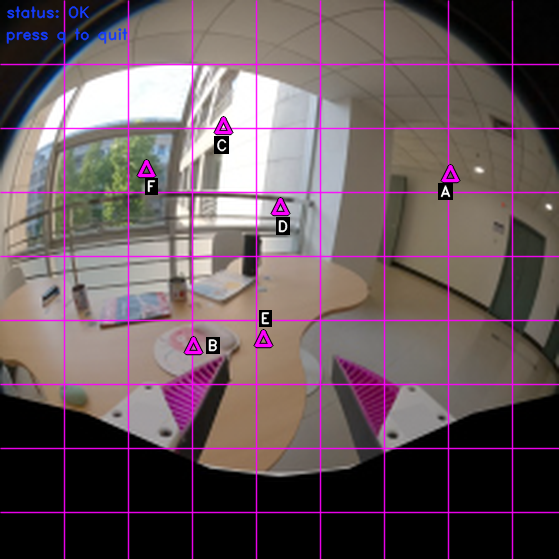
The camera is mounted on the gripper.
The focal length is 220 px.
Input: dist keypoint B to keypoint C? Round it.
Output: approx. 341 centimeters
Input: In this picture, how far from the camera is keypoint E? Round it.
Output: approx. 65 centimeters
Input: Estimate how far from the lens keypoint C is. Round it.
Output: approx. 270 centimeters
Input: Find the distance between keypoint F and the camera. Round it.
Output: approx. 157 centimeters
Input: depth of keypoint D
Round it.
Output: approx. 263 centimeters
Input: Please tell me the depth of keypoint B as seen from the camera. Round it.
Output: approx. 56 centimeters
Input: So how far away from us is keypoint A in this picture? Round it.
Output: approx. 329 centimeters
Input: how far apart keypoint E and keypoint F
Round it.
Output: approx. 196 centimeters
